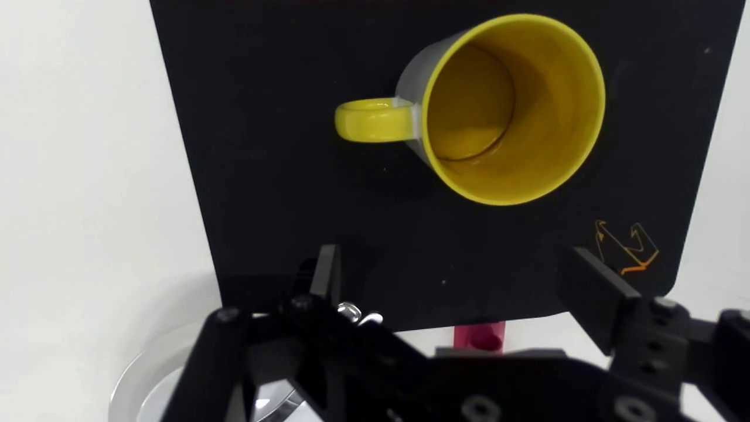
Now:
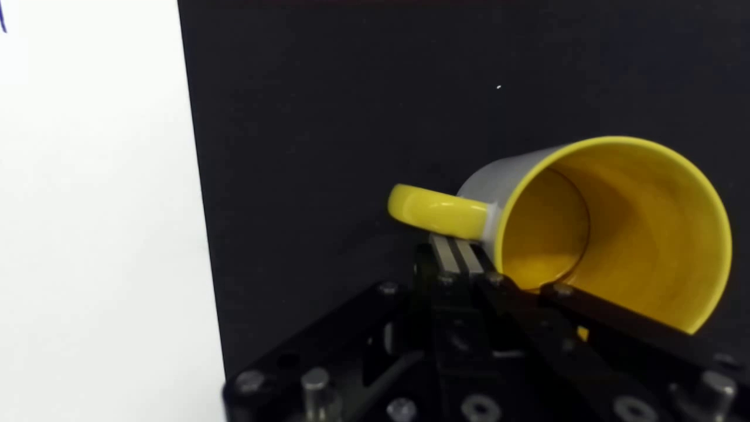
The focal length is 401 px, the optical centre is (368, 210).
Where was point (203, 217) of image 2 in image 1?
[166, 74]
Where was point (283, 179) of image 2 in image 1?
[243, 35]
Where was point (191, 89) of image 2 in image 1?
out of view
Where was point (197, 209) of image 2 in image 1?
[158, 66]
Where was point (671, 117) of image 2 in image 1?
out of view
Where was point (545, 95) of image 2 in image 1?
out of view
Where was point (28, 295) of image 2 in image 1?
out of view
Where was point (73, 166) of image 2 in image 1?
[19, 17]
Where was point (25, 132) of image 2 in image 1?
out of view
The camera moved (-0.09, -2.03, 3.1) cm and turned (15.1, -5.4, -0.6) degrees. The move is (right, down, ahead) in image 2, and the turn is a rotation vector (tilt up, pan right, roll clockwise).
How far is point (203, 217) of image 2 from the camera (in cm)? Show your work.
Same point in image 1: (166, 74)
Lens distortion: small
With the camera's turn undone = (166, 74) rotated by (-15.1, 5.4, 0.6) degrees = (221, 186)
Disparity in y = 186 − 217 = -31 px
Pixels from centre = 186 − 210 = -24 px
Depth = (focal length × move down − pixels from centre × move ahead) / disparity = (401 × (-2.03) − (-24) × 3.1) / (-31) = (-814.03 − (-74.4)) / (-31) = -739.63 / (-31) = 23.9 cm
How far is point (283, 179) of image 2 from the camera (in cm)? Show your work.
Same point in image 1: (243, 35)
Lens distortion: small
With the camera's turn undone = (243, 35) rotated by (-15.1, 5.4, 0.6) degrees = (292, 152)
Disparity in y = 152 − 179 = -27 px
Pixels from centre = 152 − 210 = -58 px
Depth = (focal length × move down − pixels from centre × move ahead) / disparity = (401 × (-2.03) − (-58) × 3.1) / (-27) = (-814.03 − (-179.8)) / (-27) = -634.23 / (-27) = 23.5 cm
